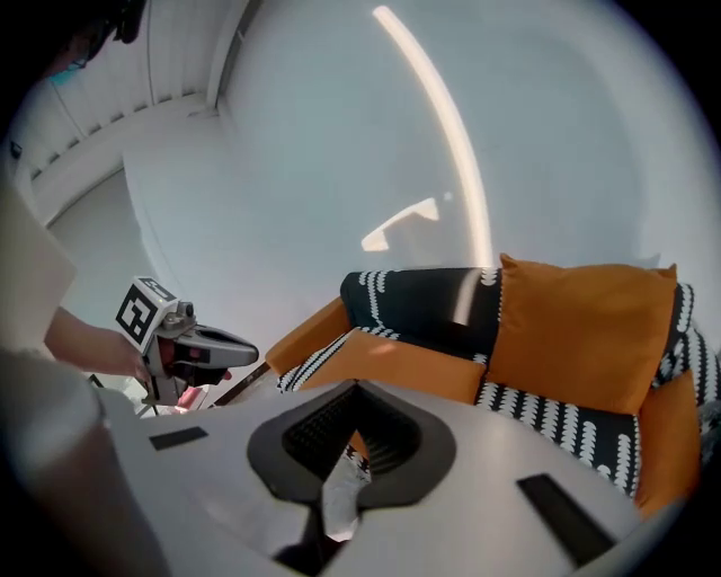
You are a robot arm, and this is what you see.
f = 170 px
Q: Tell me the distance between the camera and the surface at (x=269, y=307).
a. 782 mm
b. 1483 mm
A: b
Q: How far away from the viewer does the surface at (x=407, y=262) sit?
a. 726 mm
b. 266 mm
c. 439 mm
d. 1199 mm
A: a
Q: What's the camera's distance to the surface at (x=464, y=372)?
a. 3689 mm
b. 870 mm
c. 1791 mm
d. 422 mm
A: d
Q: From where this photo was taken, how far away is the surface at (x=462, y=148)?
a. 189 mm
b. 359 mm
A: b
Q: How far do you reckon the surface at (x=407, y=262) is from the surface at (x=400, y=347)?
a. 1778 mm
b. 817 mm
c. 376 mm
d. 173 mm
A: c
